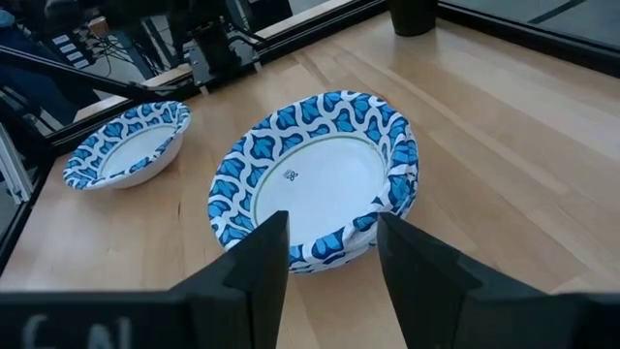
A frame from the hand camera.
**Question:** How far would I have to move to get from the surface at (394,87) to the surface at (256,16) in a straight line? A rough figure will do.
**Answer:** 1922 mm

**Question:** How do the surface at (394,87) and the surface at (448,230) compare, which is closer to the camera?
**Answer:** The surface at (448,230)

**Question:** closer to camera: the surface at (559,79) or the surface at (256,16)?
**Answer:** The surface at (559,79)

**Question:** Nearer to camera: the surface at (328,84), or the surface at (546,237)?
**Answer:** The surface at (546,237)

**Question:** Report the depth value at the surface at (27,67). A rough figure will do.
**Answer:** 490 mm

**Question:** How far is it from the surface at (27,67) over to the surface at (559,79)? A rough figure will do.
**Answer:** 743 mm

